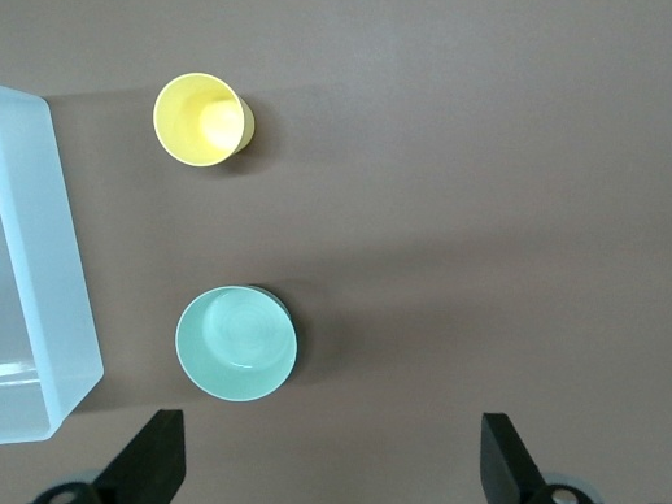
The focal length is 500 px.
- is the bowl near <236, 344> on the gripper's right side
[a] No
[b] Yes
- [a]
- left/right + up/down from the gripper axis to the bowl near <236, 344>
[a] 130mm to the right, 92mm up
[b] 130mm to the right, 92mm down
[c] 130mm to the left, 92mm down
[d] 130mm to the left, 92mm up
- [c]
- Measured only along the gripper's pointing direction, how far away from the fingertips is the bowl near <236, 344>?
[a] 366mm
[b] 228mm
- [a]
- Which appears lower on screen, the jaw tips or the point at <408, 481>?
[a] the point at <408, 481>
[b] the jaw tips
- [a]
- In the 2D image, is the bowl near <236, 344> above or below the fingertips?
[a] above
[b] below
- [a]
